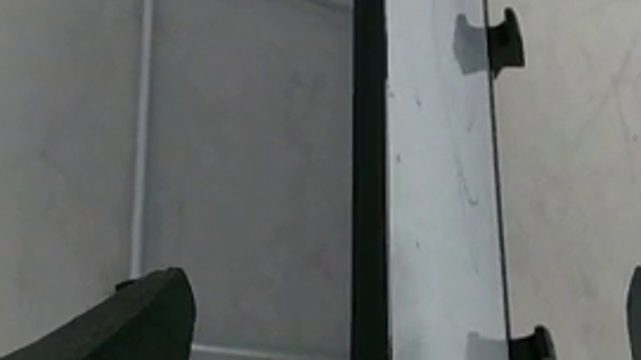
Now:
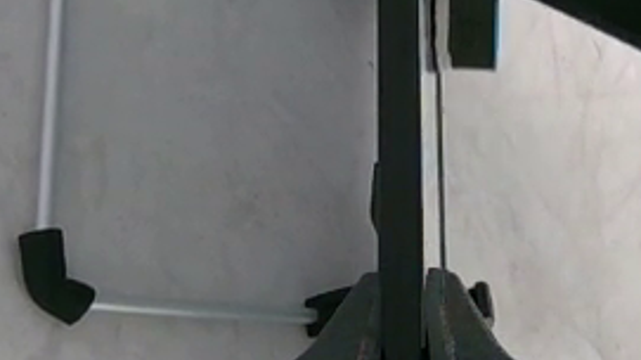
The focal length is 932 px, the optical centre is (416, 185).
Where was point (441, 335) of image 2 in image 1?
on the gripper
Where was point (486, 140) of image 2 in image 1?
[554, 213]
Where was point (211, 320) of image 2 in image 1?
[279, 354]
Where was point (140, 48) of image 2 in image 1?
[217, 123]
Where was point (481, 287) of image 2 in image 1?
[548, 342]
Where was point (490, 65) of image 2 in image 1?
moved
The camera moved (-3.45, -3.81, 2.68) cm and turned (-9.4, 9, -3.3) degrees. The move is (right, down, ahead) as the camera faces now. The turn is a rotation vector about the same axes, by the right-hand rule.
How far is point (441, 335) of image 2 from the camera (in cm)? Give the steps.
Same point in image 1: it moves with the camera, so can't triangulate
Depth by eye ≈ 11.1 cm
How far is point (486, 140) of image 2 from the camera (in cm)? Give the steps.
Same point in image 1: (554, 213)
Lens distortion: small
With the camera's turn undone = (554, 213) rotated by (9.4, -9, 3.3) degrees = (409, 63)
Disparity in x = 409 − 486 = -77 px
Pixels from centre = 409 − 416 = -7 px
Depth = (focal length × move right − pixels from centre × move ahead) ÷ disparity = (932 × (-3.45) − (-7) × 2.68) ÷ (-77) = (-3215.4 − (-18.76)) ÷ (-77) = -3196.64 ÷ (-77) = 41.5 cm
